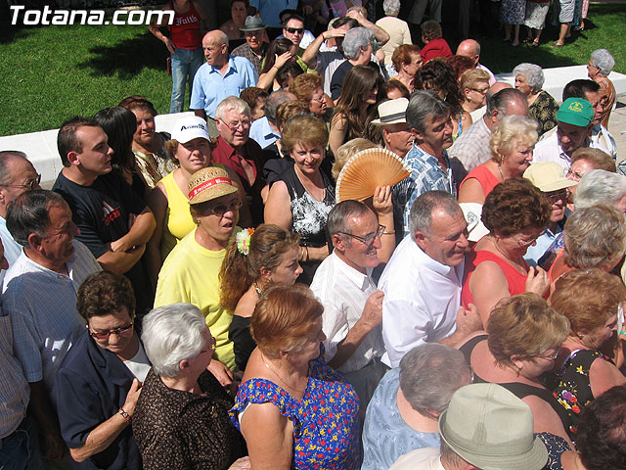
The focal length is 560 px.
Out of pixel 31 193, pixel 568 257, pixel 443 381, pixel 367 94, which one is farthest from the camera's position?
pixel 367 94

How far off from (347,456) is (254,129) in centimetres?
382

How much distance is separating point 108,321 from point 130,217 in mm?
1338

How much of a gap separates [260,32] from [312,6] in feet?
11.7

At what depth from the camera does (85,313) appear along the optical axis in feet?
9.12

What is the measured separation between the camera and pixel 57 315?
121 inches

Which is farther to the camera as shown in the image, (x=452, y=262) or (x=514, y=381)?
(x=452, y=262)

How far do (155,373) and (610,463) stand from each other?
203cm

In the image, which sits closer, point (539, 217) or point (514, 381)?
point (514, 381)

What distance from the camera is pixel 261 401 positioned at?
2506mm

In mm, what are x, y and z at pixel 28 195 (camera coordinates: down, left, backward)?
(-215, 1539, -3031)

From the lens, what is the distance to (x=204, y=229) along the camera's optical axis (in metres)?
3.58

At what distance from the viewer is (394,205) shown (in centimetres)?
428

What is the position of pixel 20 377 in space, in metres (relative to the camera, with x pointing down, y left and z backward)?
(0.72, 1.49, -2.84)

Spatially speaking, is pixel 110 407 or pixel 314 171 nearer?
pixel 110 407

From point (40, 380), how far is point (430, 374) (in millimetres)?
2026

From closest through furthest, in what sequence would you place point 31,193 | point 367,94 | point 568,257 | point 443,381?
point 443,381 < point 31,193 < point 568,257 < point 367,94

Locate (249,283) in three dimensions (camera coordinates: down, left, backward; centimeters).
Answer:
(30, 39, -342)

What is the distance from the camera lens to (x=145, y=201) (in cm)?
427

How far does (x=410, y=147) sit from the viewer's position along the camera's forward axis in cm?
456

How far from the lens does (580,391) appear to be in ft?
9.30

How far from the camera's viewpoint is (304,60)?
7414 millimetres

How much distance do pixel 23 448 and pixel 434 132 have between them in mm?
3310
